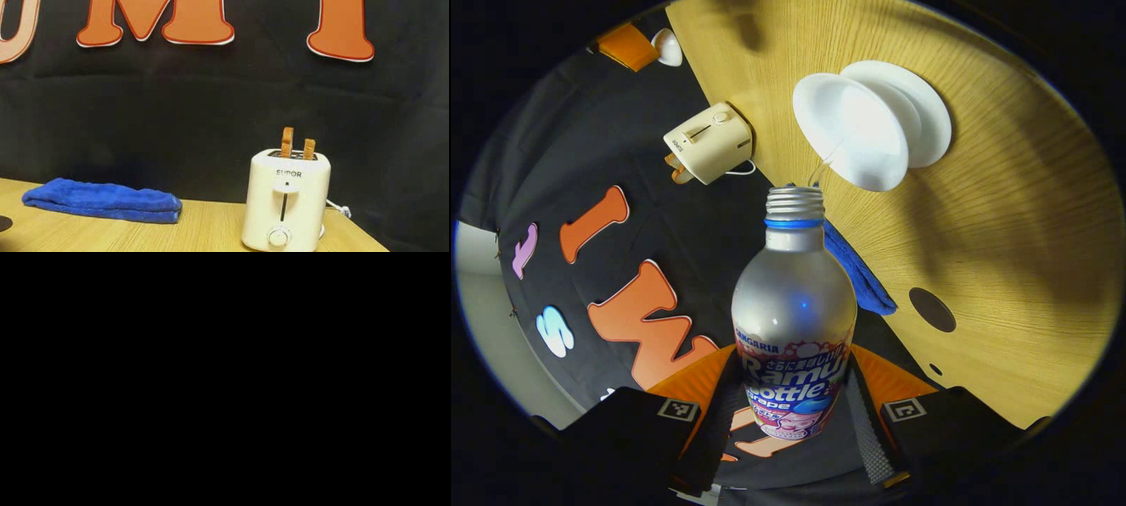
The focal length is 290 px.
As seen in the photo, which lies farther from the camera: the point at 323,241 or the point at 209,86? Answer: It would be the point at 209,86.
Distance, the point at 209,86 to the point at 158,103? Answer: Roughly 119 millimeters.
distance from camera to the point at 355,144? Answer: Estimated at 580 millimeters.
